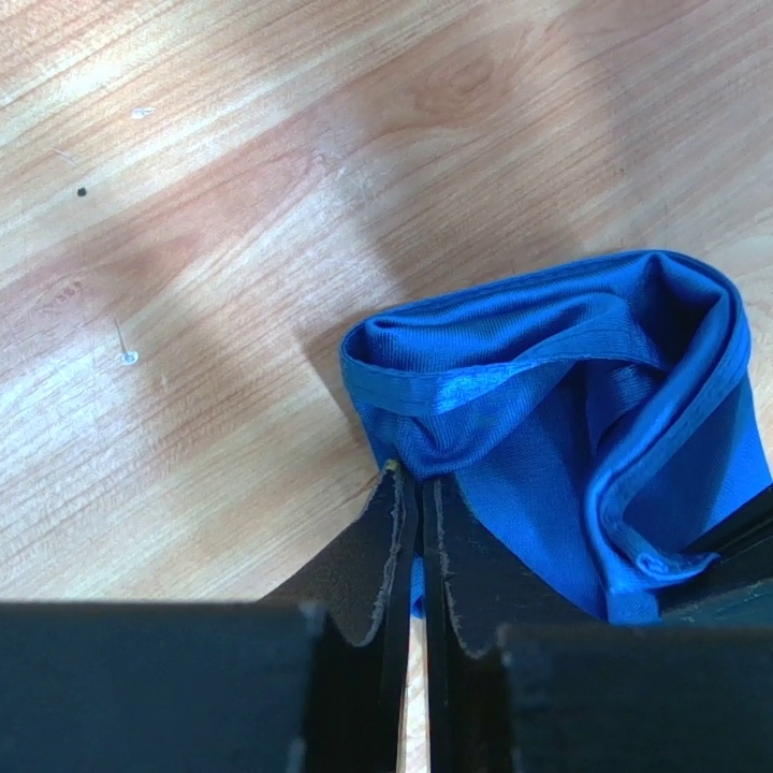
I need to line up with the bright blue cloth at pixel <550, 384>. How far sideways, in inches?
right: 1.1 in
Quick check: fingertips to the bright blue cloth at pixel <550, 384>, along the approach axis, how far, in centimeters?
about 1.4 cm
